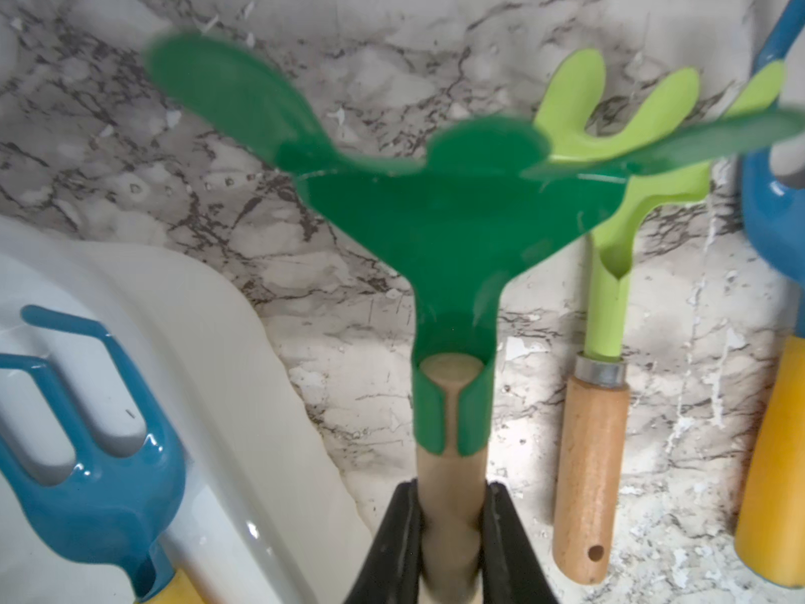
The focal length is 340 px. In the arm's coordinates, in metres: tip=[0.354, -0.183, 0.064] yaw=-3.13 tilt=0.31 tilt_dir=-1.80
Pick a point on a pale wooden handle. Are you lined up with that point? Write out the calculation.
Pale wooden handle: at (597, 407)
Where the gripper would land: (446, 498)
Gap right in the picture ≈ 0.060 m
Gap up in the picture ≈ 0.008 m
Picture right, in the arm's axes = (cos(yaw), sin(yaw)) = (cos(-3.13), sin(-3.13)) = (-1.000, -0.012)
Picture up, in the arm's axes = (-sin(yaw), cos(yaw)) = (0.012, -1.000)
Move = gap right × picture right + gap up × picture up = 0.060 × (-1.000, -0.012) + 0.008 × (0.012, -1.000) = (-0.060, -0.009) m
New position = tip + move = (0.354, -0.183) + (-0.060, -0.009) = (0.294, -0.192) m
Distance to move = √((-0.060)² + (-0.009)²) = 0.061 m
Lined up (within 0.02 m)? 0.061 ≥ 0.02, so no
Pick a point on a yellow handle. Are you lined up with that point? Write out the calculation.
Yellow handle: at (789, 476)
Where the gripper would land: (446, 498)
Gap right in the picture ≈ 0.145 m
Gap up in the picture ≈ -0.024 m (measured parallel to the ground, though from here the point appears above the landing spot)
Picture right, in the arm's axes = (cos(yaw), sin(yaw)) = (cos(-3.13), sin(-3.13)) = (-1.000, -0.012)
Picture up, in the arm's axes = (-sin(yaw), cos(yaw)) = (0.012, -1.000)
Move = gap right × picture right + gap up × picture up = 0.145 × (-1.000, -0.012) + (-0.024) × (0.012, -1.000) = (-0.145, 0.022) m
New position = tip + move = (0.354, -0.183) + (-0.145, 0.022) = (0.209, -0.161) m
Distance to move = √((-0.145)² + 0.022²) = 0.147 m
Lined up (within 0.02 m)? 0.147 ≥ 0.02, so no
